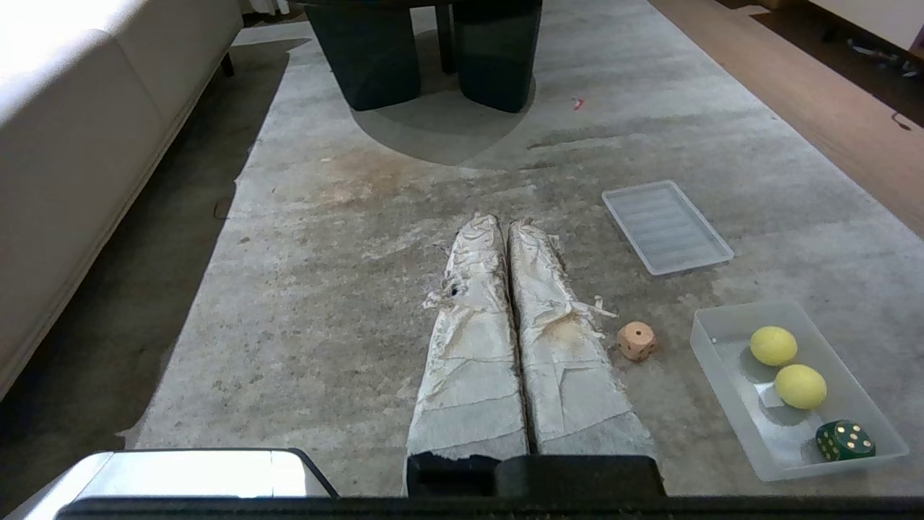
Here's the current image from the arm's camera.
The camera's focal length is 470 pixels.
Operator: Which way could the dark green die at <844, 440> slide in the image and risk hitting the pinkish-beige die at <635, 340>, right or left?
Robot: left
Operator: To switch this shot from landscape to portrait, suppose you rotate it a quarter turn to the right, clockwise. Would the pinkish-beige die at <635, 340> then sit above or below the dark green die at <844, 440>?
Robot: above
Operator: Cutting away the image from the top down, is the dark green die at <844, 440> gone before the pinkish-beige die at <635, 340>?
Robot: no
